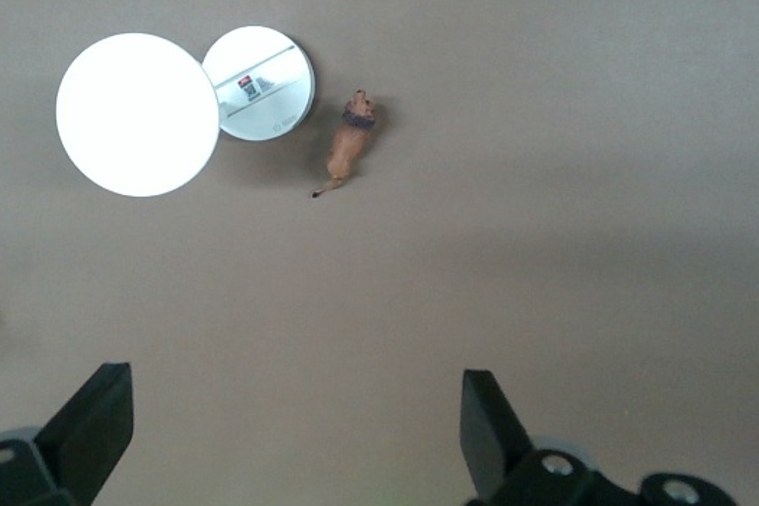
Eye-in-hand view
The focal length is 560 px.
- Which way, up or down in the wrist camera picture, should the jaws move so they point straight at the white round-headed lamp @ (x=136, y=104)?
= up
- Which way, up or down in the wrist camera picture, should the jaws move so they point straight at the small reddish-brown lion statue?
= up
- How far apart sideways are the gripper tips and the white round-headed lamp @ (x=136, y=104), and in what direction (inches)? Number only. Positive means left.
= 5.2
- After going 40 inches forward, am I still short of the small reddish-brown lion statue? Yes or no?
= no
- Tell me whether the jaws would still fall short of the white round-headed lamp @ (x=136, y=104) once pushed 20 inches along their axis. Yes or no?
= no
- From the jaws, how far left or right is the small reddish-brown lion statue (inches)? Number only. Use signs: + is left.
= -1.4
